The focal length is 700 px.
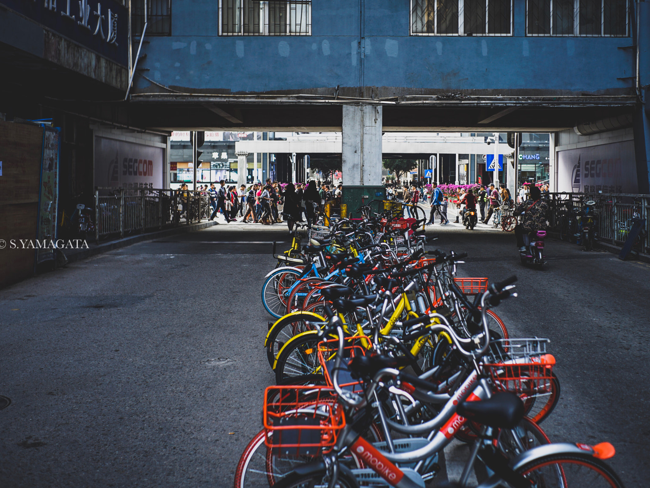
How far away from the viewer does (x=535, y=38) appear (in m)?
20.7

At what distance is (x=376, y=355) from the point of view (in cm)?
308

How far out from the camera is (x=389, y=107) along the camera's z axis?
23.7 metres

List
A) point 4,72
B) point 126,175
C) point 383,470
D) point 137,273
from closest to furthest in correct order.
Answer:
point 383,470 → point 137,273 → point 4,72 → point 126,175

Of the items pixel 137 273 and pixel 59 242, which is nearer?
pixel 137 273

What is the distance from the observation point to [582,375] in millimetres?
6179

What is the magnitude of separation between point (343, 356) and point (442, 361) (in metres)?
0.62

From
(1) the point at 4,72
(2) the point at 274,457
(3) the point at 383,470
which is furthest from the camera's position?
(1) the point at 4,72

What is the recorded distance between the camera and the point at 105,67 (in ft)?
59.8

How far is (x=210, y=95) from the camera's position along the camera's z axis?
2097 centimetres

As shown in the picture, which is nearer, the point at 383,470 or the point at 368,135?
the point at 383,470

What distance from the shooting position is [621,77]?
20450 mm

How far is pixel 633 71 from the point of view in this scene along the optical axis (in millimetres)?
20370

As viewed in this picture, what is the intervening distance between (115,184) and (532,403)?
21583mm

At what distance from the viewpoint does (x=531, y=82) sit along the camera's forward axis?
20618mm

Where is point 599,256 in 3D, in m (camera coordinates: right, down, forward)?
(6.25, 0.29, 15.65)

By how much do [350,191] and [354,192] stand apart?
128 millimetres

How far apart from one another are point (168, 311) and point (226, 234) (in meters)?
15.1

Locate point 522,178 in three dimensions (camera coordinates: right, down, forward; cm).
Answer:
(1926, -637, 6717)

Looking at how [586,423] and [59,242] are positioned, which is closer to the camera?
[586,423]

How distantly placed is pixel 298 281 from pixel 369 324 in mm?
3478

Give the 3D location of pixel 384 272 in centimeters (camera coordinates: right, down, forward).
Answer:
(54, 26, 629)

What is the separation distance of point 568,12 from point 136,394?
19382mm
